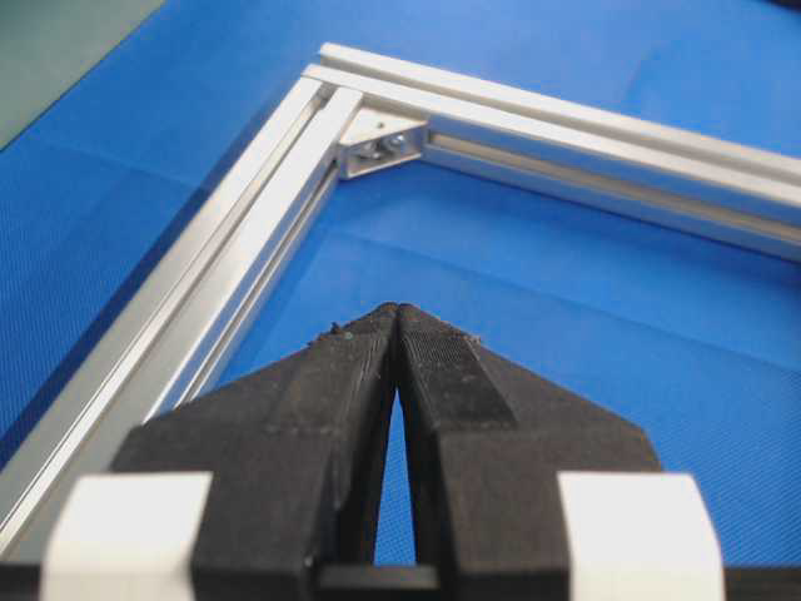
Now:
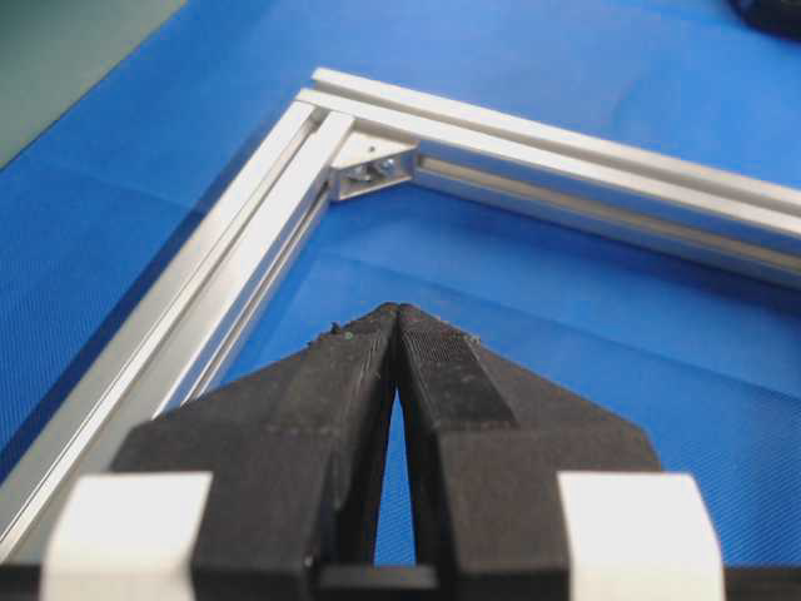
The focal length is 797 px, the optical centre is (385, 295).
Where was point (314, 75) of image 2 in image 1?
[321, 50]
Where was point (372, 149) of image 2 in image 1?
[381, 126]
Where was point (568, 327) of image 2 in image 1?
[583, 306]
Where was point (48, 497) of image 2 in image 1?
[51, 482]
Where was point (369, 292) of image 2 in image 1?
[379, 272]
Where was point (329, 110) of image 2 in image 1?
[337, 86]
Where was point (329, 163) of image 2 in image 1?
[337, 140]
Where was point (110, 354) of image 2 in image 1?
[114, 336]
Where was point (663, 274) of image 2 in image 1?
[681, 252]
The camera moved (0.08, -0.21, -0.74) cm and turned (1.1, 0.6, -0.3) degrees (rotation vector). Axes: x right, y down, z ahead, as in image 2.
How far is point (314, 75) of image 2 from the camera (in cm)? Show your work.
In image 1: (321, 50)
Lens distortion: small
With the camera's turn undone = (321, 50) rotated by (-1.1, -0.6, 0.3) degrees = (314, 66)
Disparity in y = 66 - 75 = -9 px, too small to triangulate
Estimated depth ~ 37.6 cm
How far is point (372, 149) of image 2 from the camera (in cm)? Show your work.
In image 1: (381, 126)
Lens distortion: small
With the camera's turn undone = (381, 126) rotated by (-1.1, -0.6, 0.3) degrees = (374, 142)
Disparity in y = 142 - 149 = -7 px, too small to triangulate
Estimated depth ~ 34.4 cm
